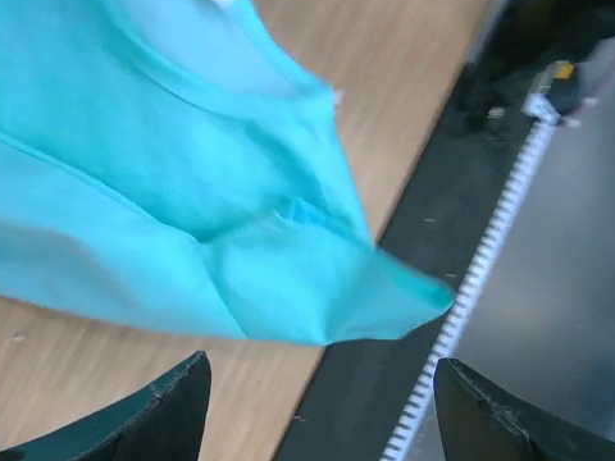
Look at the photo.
Q: If you stood beside the camera facing the same way as the lens, which side is the cloth seen at <137, 169> on, left or right?
A: left
Q: Between saying the cloth seen at <137, 169> is on the photo's right and saying it is on the photo's left, which is the mistake, the first or the second?
A: the first
